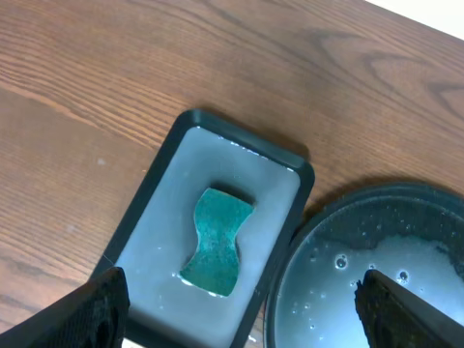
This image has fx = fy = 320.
For alignment with the round tray at pixel <401, 228>, the direction of travel is right.
Only counting the approach direction, the round tray at pixel <401, 228> is forward of the fingertip plane by 27.2 cm.
